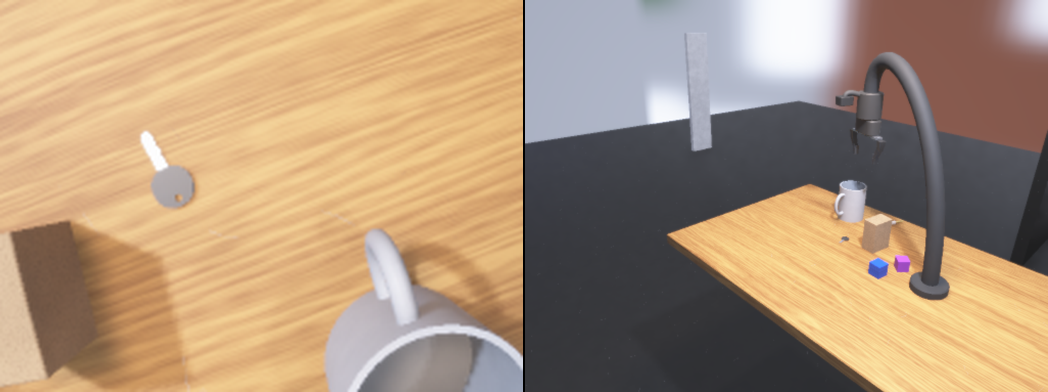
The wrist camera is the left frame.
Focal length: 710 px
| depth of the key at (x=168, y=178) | 15 inches. |
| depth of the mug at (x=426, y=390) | 14 inches. |
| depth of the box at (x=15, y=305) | 11 inches. |
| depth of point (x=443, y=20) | 14 inches. |
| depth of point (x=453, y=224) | 14 inches. |
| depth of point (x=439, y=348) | 14 inches. |
